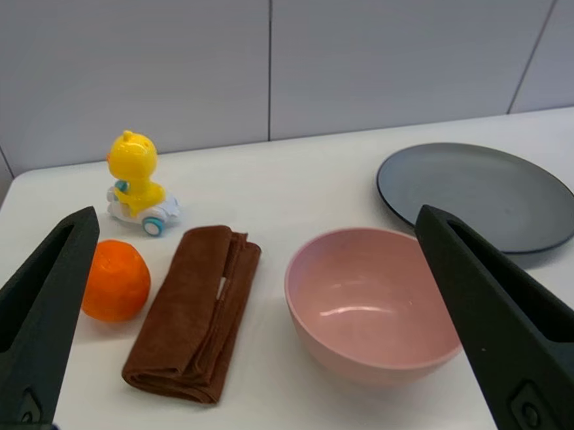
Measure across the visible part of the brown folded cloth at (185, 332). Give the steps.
True span ≈ 17.4 cm
Edge pixels: (168, 396), (216, 225)
Span in the image = sqrt((216 - 168)^2 + (396 - 225)^2) = 178 px
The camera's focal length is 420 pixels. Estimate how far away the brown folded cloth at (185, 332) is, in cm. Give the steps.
Distance from the camera = focal length * true span / span in the image = 420 * 17.4 / 178 = 41.1 cm
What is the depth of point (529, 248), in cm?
45.0
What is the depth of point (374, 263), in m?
0.400
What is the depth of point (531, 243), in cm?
45.5
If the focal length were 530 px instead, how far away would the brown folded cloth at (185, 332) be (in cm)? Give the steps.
Distance from the camera = focal length * true span / span in the image = 530 * 17.4 / 178 = 51.8 cm
